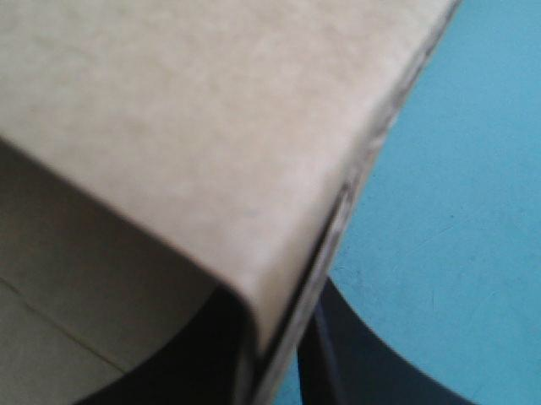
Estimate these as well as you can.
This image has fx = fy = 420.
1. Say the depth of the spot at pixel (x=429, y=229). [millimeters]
257 millimeters
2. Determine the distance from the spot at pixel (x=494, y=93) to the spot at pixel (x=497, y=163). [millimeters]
62 millimeters
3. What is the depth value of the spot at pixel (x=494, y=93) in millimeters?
312 millimeters
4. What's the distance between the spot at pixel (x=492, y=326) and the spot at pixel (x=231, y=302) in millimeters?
199 millimeters
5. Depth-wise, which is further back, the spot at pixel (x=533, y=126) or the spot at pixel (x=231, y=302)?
the spot at pixel (x=533, y=126)
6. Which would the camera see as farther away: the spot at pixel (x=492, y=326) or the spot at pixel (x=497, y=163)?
the spot at pixel (x=497, y=163)
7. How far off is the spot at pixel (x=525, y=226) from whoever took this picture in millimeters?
264 millimeters
